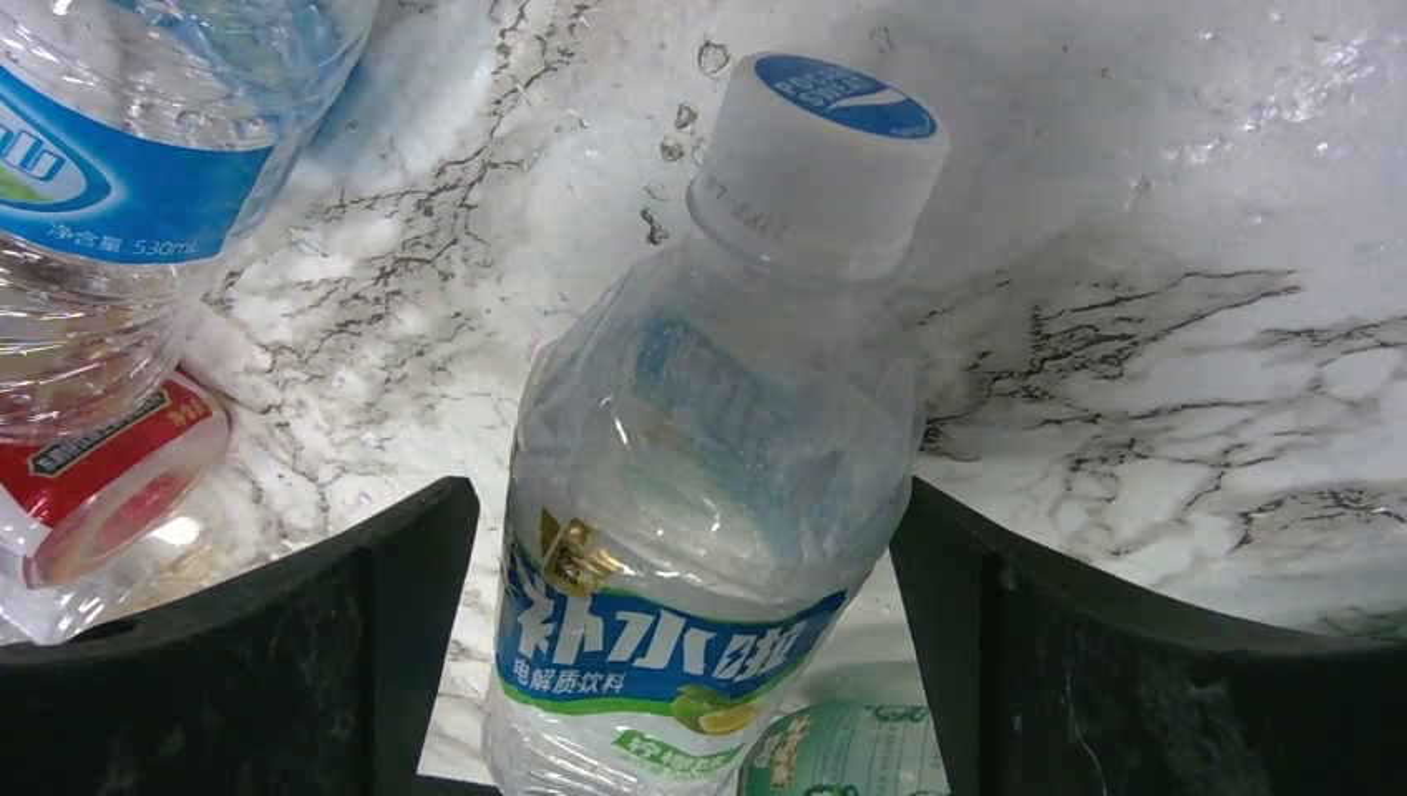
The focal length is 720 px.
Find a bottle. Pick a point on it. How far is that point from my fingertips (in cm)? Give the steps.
Where the fingertips would meet: at (675, 491), depth ≈ 14.9 cm
Bottle: at (715, 440), depth ≈ 10.6 cm
Ahead = object depth - fingertip depth = 10.6 - 14.9 = -4.3 cm
Right of the fingertips ≈ 0.8 cm
Down from the fingertips ≈ -1.3 cm
Total distance = sqrt(ahead^2 + right^2 + down^2) = sqrt((-4.3)^2 + 0.8^2 + (-1.3)^2) = 4.6 cm
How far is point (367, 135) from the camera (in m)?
0.157
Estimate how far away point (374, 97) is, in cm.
15.1
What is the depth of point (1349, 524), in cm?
13.3
